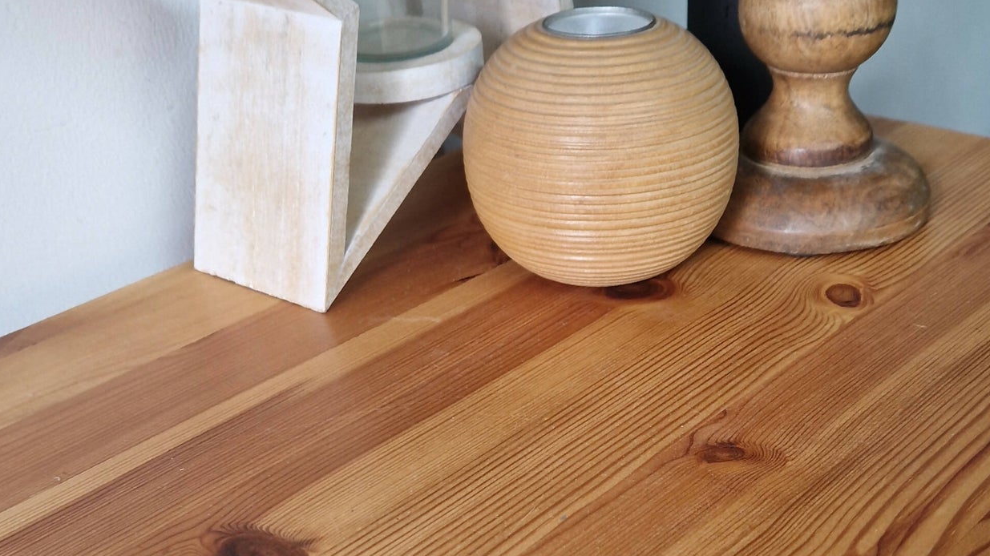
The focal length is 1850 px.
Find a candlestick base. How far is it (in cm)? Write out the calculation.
Location: (826, 204)
Edges: (721, 219), (929, 192)
Apparent size = √((929 − 721)² + (219 − 192)²) = 210 px
True size ≈ 8.1 cm
Distance = focal length × true size / apparent size = 1850 × 8.1 / 210 = 71.4 cm
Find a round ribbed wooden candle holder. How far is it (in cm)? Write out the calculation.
Location: (600, 147)
Edges: (544, 276), (659, 17)
Apparent size = √((659 − 544)² + (276 − 17)²) = 283 px
True size ≈ 10.0 cm
Distance = focal length × true size / apparent size = 1850 × 10.0 / 283 = 65.4 cm
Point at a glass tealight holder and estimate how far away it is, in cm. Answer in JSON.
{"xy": [396, 5], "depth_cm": 71.3}
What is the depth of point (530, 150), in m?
0.650
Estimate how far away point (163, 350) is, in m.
0.663
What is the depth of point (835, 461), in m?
0.587
